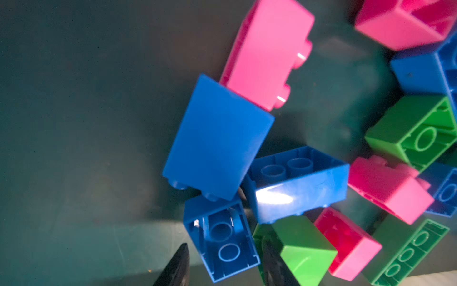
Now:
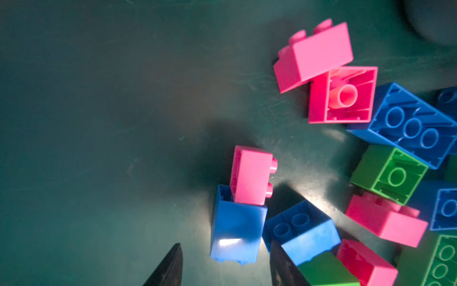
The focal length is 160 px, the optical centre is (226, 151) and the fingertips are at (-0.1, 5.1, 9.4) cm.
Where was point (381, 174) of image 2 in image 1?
[415, 128]
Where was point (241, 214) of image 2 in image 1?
[231, 116]
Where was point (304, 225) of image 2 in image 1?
[305, 168]
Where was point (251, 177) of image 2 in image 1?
[265, 52]
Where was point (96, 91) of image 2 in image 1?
out of view
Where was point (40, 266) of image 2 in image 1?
out of view
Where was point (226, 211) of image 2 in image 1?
[206, 99]
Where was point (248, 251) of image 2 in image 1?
[226, 180]
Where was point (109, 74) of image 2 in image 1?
out of view
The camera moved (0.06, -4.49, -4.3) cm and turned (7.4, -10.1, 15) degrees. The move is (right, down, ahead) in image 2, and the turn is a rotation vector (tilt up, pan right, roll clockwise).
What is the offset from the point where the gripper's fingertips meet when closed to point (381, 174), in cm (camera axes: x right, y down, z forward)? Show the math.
Match in image 1: (415, 128)
Lens distortion: small
Corrected for the turn = (415, 128) rotated by (-7.4, 10.1, -15) degrees = (477, 82)
Parallax in x = 477 - 381 = 96 px
Pixels from centre = 477 - 226 = 251 px
Depth = (focal length * move right - pixels from centre * move ahead) / parallax = (160 * 0.06 - 251 * (-4.3)) / 96 = (9.6 - (-1079.3)) / 96 = 1088.9 / 96 = 11.3 cm
Right of the camera = (x - centre x) * depth / focal length = (381 - 226) * 11.3 / 160 = 10.9 cm
Down from the camera = (y - centre y) * depth / focal length = (174 - 151) * 11.3 / 160 = 1.6 cm
Offset = (right, down, depth) - fingertips = (10.9, 1.6, 11.3) - (-0.1, 5.1, 9.4) = (11.0, -3.5, 1.9) cm
If I closed now, would that point be between the fingertips? no
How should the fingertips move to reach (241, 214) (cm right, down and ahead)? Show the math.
Match in image 1: (231, 116)
Lens distortion: small
Corrected for the turn = (231, 116) rotated by (-7.4, 10.1, -15) degrees = (252, 133)
Parallax in y = 133 - 214 = -81 px
Pixels from centre = 133 - 151 = -18 px
Depth = (focal length * move down - pixels from centre * move ahead) / parallax = (160 * (-4.49) - (-18) * (-4.3)) / (-81) = (-718.4 - 77.4) / (-81) = -795.8 / (-81) = 9.8 cm
Right of the camera ≈ 0.9 cm
Down from the camera ≈ 3.6 cm
Offset = (right, down, depth) - fingertips = (0.9, 3.6, 9.8) - (-0.1, 5.1, 9.4) = (1.0, -1.5, 0.4) cm
If I closed now, would that point be between the fingertips? maybe
